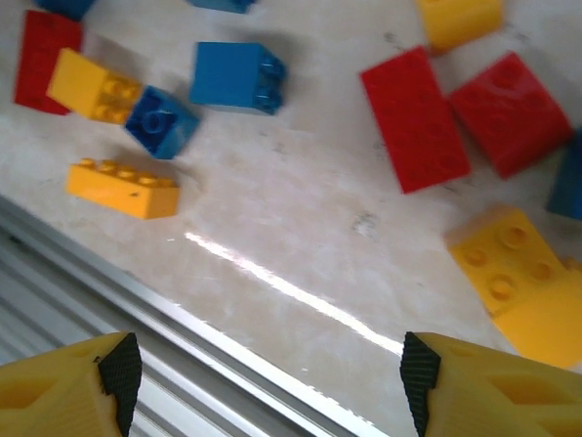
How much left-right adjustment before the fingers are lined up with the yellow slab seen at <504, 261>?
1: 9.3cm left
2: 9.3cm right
2
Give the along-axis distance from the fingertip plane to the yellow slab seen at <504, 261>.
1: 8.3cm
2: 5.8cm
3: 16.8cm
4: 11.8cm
2
